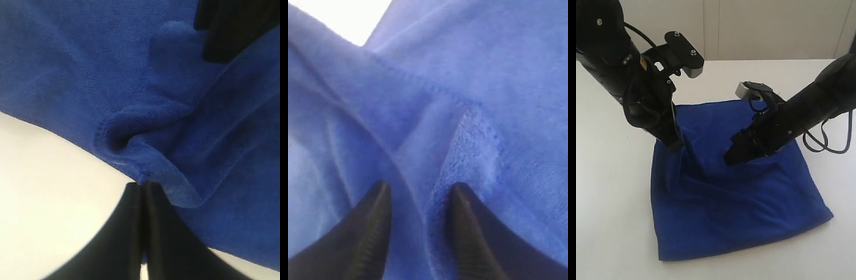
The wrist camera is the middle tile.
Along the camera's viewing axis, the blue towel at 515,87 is 0.14 m out.
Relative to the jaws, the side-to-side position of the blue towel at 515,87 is 0.05 m to the right.
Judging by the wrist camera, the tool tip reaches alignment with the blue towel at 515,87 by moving up.
